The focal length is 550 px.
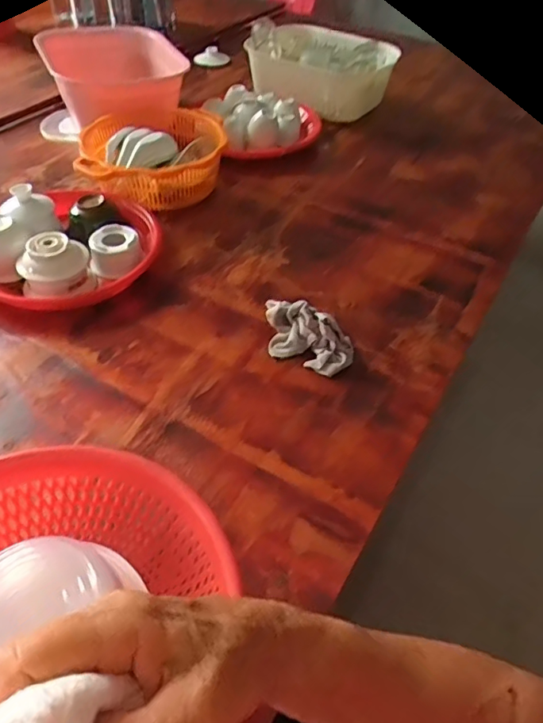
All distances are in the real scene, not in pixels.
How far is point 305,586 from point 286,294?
0.392 meters

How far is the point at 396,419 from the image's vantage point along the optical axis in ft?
1.853

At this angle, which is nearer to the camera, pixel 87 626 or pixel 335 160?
pixel 87 626

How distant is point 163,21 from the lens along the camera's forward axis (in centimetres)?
140.7

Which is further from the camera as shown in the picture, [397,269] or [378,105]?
[378,105]

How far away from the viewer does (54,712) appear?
0.532 feet

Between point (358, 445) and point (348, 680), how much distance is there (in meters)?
0.290

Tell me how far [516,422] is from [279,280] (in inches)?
21.84

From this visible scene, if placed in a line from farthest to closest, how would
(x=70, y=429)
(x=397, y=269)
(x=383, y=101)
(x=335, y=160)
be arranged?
(x=383, y=101)
(x=335, y=160)
(x=397, y=269)
(x=70, y=429)

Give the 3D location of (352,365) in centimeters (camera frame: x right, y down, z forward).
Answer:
(8.8, 0.5, 59.6)

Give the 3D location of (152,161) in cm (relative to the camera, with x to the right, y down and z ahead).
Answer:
(-18.2, -30.5, 83.2)

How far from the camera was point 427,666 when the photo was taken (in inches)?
11.15

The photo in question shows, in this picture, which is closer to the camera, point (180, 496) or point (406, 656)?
point (406, 656)

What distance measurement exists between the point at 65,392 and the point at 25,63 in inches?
39.46

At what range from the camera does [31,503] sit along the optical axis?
430mm

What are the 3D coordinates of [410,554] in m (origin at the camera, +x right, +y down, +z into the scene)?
(0.120, 0.166, 0.470)

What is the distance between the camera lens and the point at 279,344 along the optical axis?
62.7 centimetres

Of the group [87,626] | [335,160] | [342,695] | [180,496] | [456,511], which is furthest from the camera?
[335,160]

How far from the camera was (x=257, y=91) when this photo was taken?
3.566 ft

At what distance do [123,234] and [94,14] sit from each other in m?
0.955

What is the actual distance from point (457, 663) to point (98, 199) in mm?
674

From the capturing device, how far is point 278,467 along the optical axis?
1.724 ft

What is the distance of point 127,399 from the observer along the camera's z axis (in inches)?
22.50
